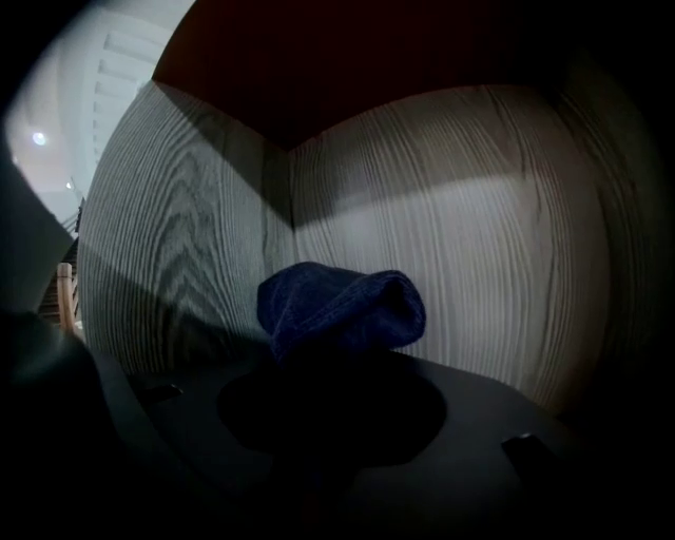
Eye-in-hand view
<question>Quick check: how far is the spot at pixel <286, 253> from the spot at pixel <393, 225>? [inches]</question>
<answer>3.3</answer>
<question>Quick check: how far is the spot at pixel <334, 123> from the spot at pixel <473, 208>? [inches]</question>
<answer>4.9</answer>
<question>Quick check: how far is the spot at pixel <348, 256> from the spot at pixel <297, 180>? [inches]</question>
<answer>3.3</answer>
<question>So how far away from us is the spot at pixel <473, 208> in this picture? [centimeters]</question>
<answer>7.3</answer>
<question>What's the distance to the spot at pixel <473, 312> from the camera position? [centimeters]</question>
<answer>7.5</answer>
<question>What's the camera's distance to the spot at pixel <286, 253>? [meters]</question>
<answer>0.123</answer>
